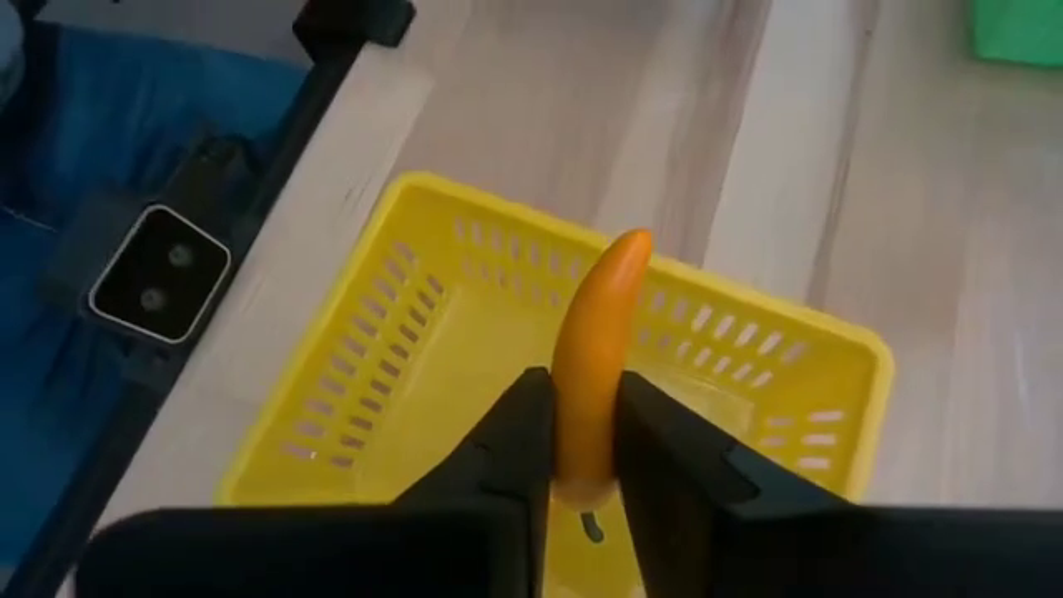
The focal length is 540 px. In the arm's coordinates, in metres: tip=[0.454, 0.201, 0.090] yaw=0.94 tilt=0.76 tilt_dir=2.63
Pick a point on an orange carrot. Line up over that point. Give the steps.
Orange carrot: pixel (595, 349)
Going straight down, the gripper lands at: (585, 393)
Gap right in the image: about 0.003 m
Gap up in the image: about 0.003 m
Image right, in the arm's axes = (cos(yaw), sin(yaw)) = (cos(0.94), sin(0.94)) = (0.590, 0.808)
Image up, in the arm's axes = (-sin(yaw), cos(yaw)) = (-0.808, 0.590)
Move = gap right * image right + gap up * image up = 0.003 * (0.590, 0.808) + 0.003 * (-0.808, 0.590) = (-0.001, 0.004) m
Target = tip + move = (0.454, 0.201) + (-0.001, 0.004) = (0.453, 0.205) m
Distance to move = sqrt((-0.001)^2 + 0.004^2) = 0.004 m
Lined up already (within 0.02 m)? 0.004 < 0.02, so yes
